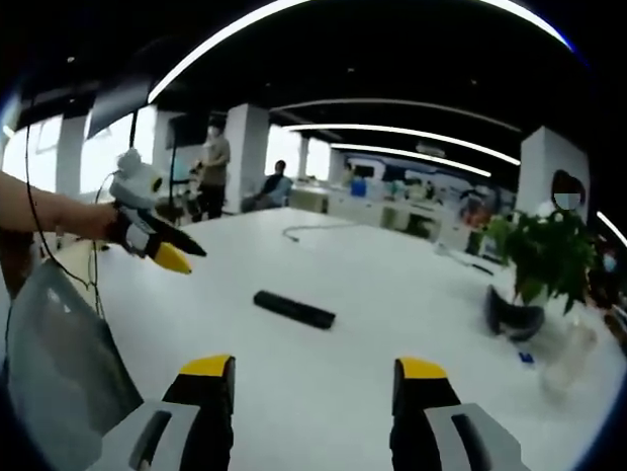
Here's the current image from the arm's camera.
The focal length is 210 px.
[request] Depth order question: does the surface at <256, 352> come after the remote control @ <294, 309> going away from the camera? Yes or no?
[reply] No
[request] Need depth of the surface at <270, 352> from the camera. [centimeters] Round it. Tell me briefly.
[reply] Estimated at 26 cm.
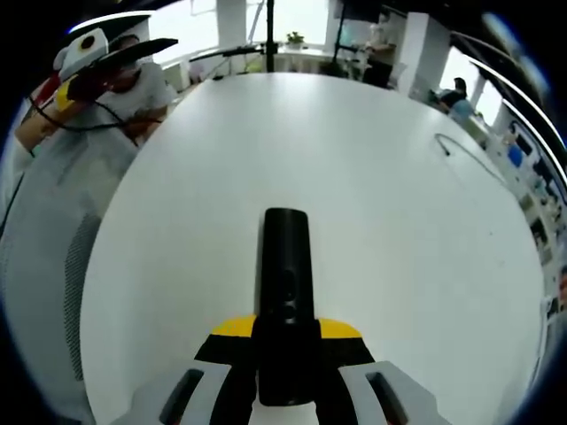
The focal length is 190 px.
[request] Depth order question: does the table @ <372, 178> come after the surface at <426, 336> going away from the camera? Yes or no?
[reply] Yes
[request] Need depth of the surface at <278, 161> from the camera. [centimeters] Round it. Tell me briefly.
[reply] Estimated at 22 cm.
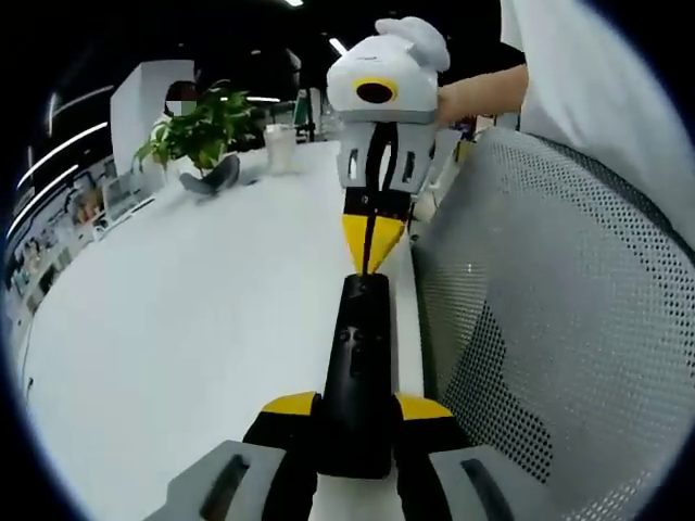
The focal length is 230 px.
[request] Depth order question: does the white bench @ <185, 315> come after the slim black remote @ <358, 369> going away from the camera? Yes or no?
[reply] Yes
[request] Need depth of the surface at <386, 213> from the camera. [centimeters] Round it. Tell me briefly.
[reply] Estimated at 17 cm.
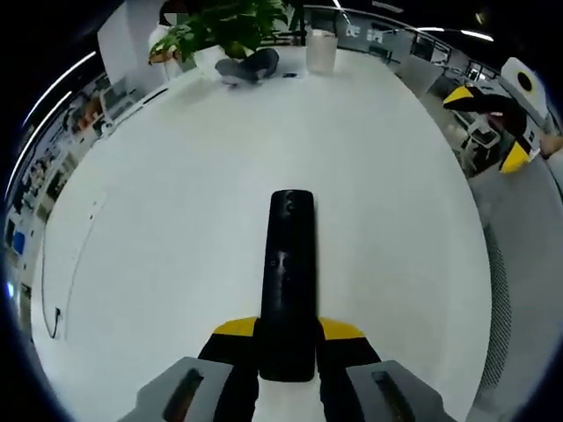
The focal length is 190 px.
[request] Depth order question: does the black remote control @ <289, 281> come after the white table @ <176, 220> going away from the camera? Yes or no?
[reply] No
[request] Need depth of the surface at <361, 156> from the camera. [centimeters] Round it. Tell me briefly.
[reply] Estimated at 21 cm.
